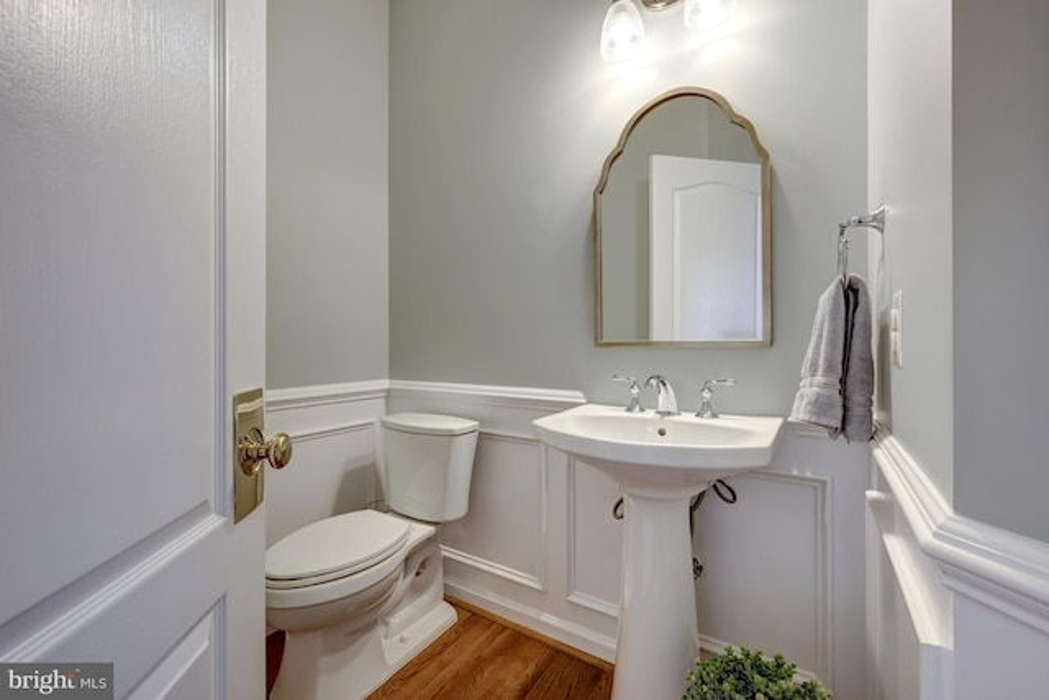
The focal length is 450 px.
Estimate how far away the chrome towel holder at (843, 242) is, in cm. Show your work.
Edge pixels: (887, 208), (837, 264)
Physical span ≈ 15.5 cm
Span in pixels = √((887 - 837)² + (264 - 208)²) = 75 px
Depth = focal length · physical span / span in pixels = 450 · 15.5 / 75 = 93.0 cm
